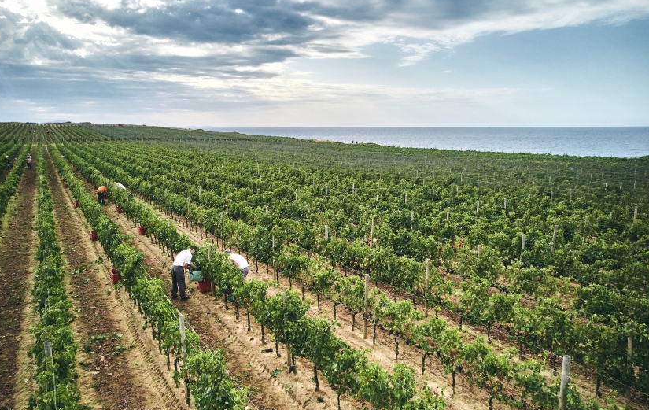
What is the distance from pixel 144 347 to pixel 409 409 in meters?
7.17

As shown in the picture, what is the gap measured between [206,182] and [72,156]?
2700cm

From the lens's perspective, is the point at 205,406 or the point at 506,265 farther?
the point at 506,265

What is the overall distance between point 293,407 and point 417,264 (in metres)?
6.15

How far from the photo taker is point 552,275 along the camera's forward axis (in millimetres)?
13107

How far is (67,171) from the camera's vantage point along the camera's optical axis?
33479mm

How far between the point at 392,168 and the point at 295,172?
10.8m

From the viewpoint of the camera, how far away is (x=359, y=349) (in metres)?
9.86

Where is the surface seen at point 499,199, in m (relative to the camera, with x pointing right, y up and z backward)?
(10.18, 0.32, -22.65)

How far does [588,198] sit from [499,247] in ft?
41.0

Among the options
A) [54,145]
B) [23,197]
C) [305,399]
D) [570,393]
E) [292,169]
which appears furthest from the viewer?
[54,145]

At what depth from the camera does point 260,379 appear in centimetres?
876

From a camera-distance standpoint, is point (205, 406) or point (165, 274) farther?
point (165, 274)

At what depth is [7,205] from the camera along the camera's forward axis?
2457 cm

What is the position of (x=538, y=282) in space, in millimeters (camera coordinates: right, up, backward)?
(6377, -2300, -11629)

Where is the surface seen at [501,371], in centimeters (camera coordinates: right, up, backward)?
(352, -332, -775)

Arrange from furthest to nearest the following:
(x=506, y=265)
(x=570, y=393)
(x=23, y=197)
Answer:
(x=23, y=197), (x=506, y=265), (x=570, y=393)

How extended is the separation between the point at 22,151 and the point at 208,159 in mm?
33703

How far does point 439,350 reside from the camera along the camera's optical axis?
28.9 ft

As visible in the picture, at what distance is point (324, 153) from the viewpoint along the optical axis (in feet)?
207

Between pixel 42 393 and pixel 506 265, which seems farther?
pixel 506 265

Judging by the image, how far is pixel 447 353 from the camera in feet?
28.0

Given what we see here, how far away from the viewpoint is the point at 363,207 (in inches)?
808
